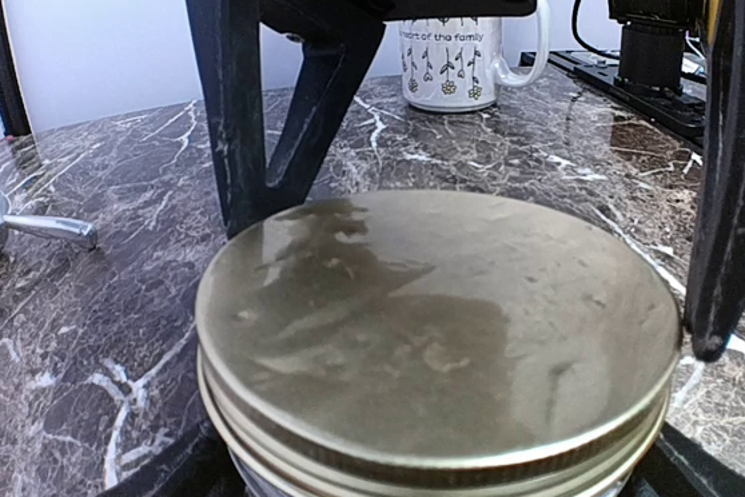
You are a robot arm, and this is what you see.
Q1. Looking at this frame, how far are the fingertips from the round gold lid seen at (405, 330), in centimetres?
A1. 4.5 centimetres

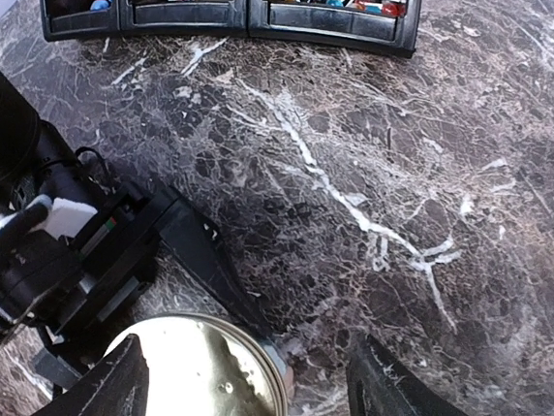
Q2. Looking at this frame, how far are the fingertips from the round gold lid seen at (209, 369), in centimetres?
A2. 3.3 centimetres

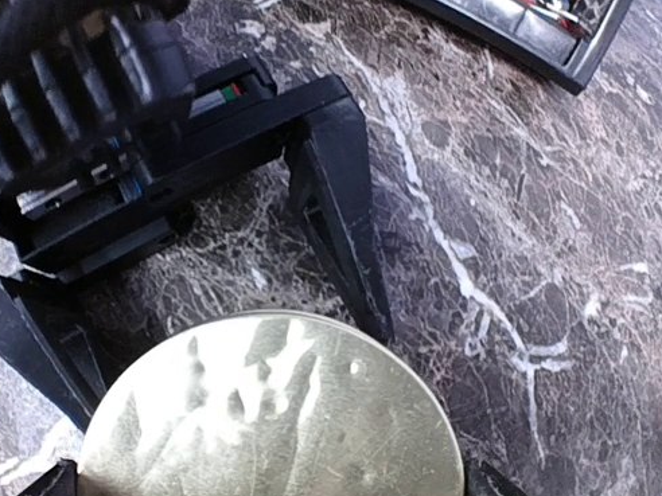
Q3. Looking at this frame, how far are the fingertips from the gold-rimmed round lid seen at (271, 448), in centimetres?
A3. 1.7 centimetres

